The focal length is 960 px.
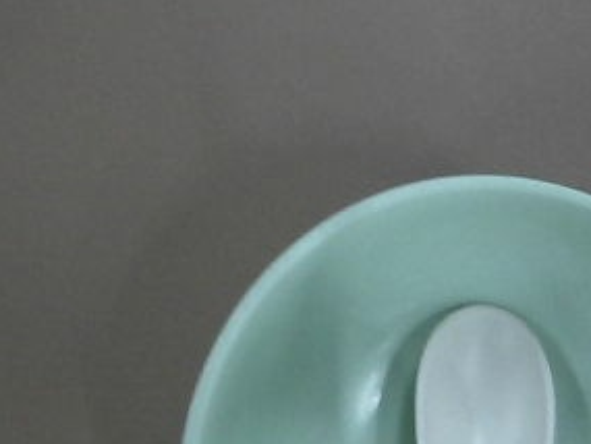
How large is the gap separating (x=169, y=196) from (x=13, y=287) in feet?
0.161

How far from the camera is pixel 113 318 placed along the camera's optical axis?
273mm

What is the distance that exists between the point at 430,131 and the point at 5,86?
12.4 centimetres

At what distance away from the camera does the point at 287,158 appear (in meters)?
0.279

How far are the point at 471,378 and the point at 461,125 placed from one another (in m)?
0.075

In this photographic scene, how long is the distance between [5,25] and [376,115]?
112mm

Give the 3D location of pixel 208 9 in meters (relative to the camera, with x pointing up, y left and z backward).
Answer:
(0.063, 0.026, -0.287)

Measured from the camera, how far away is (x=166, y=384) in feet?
0.883

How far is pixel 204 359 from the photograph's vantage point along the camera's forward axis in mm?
270

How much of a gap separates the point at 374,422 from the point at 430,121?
8.9cm

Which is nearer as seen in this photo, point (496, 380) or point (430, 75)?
point (496, 380)

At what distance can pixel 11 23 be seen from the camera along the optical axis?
288 millimetres

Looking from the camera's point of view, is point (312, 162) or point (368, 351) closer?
point (368, 351)

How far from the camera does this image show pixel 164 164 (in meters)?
0.280

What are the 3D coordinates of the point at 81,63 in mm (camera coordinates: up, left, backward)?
(47, 62, -285)

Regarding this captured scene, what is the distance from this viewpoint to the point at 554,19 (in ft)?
0.929

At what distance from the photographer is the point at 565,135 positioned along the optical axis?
10.91 inches

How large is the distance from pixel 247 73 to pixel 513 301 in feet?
0.337

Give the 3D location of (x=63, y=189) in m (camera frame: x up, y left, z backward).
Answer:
(0.009, 0.066, -0.279)

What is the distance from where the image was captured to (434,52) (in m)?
0.283

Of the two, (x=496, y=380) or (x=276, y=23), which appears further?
(x=276, y=23)
